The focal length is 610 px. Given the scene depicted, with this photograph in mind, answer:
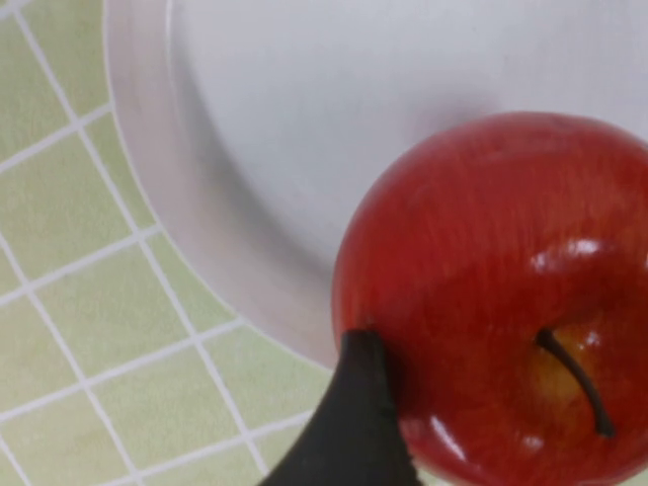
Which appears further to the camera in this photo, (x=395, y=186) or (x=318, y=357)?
(x=318, y=357)

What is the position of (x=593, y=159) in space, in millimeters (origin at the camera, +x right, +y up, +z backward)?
(47, 16, -106)

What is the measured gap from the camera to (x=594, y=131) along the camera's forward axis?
111 millimetres

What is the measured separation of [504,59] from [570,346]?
9.4 centimetres

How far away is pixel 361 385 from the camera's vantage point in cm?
8.9

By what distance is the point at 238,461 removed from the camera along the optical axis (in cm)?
22.5

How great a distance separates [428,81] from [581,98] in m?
0.04

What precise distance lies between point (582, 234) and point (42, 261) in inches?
7.33

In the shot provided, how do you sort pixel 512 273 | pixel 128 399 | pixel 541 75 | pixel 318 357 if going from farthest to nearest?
pixel 128 399, pixel 318 357, pixel 541 75, pixel 512 273

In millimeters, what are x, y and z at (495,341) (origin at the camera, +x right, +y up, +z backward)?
(29, -15, -102)

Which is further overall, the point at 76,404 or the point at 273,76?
the point at 76,404

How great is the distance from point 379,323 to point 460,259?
0.061 ft

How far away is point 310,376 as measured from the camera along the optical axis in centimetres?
21.0

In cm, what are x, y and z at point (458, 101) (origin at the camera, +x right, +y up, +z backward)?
(3.9, 4.2, -17.4)

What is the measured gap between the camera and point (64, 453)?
0.24 metres

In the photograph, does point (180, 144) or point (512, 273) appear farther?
point (180, 144)

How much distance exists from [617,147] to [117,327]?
0.571 feet

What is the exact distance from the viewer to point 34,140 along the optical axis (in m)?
0.21

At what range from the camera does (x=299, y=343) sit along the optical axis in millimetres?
187

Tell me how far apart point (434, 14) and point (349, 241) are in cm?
8.3

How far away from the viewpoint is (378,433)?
75 millimetres

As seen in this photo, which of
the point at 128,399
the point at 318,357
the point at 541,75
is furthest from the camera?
the point at 128,399

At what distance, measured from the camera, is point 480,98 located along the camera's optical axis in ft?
0.57
